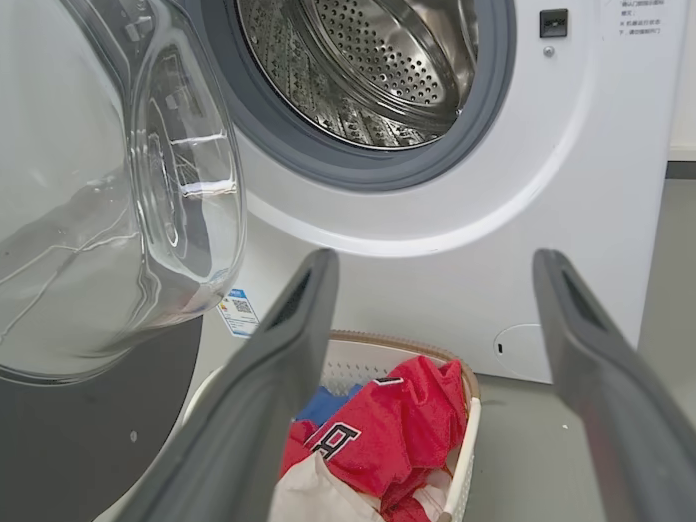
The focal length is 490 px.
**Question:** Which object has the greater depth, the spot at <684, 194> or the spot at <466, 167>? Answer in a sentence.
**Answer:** Between the spot at <684, 194> and the spot at <466, 167>, the more distant from the lens is the spot at <684, 194>.

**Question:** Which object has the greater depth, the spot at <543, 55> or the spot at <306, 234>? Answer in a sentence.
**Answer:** Between the spot at <543, 55> and the spot at <306, 234>, the more distant from the lens is the spot at <306, 234>.

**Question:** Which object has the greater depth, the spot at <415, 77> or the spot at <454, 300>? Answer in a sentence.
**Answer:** Between the spot at <415, 77> and the spot at <454, 300>, the more distant from the lens is the spot at <415, 77>.

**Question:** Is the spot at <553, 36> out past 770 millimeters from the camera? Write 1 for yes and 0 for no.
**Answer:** 0

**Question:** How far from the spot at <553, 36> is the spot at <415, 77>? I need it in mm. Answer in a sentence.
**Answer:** The distance separating the spot at <415, 77> and the spot at <553, 36> is roughly 478 millimeters.

